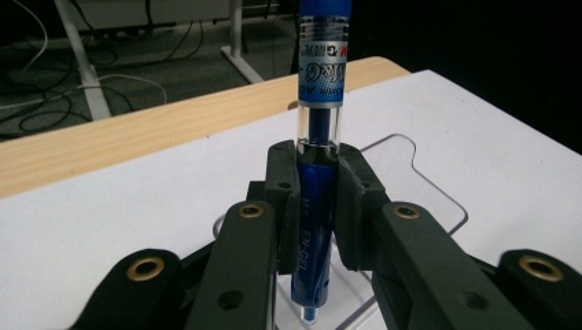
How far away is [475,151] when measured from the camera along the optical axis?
35.2cm

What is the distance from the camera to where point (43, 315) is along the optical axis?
180 millimetres

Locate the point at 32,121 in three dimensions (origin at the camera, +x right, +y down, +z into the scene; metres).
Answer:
(-1.031, -0.173, 1.176)

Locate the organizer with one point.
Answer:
(417, 161)

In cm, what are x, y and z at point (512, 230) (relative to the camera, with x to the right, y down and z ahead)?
(20.7, 6.1, 27.7)

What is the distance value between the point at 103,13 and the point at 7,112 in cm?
55.3

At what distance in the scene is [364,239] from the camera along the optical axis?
0.083 metres

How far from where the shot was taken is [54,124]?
3.880 feet

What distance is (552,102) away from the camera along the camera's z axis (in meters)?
0.566

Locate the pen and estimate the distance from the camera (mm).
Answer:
[313, 227], 99 mm

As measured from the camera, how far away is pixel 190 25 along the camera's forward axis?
6.230 feet

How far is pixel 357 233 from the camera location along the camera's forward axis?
0.082 meters

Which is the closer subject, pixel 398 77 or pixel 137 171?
pixel 137 171

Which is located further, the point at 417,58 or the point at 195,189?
the point at 417,58

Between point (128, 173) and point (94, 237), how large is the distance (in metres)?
0.063

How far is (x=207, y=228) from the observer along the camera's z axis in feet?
0.771

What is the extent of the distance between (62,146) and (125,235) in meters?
0.152

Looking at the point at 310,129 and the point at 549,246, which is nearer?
the point at 310,129

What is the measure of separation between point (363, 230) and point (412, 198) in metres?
0.117
